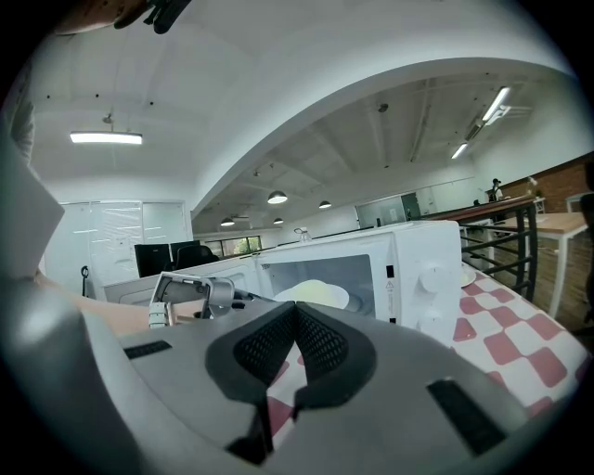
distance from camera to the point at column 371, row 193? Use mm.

roughly 4615 mm

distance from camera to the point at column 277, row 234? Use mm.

roughly 5653 mm

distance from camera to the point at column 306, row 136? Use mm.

roughly 2790 mm

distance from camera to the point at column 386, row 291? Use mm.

roughly 214 mm

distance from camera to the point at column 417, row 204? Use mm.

roughly 3888 mm

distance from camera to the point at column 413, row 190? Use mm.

roughly 3838 mm

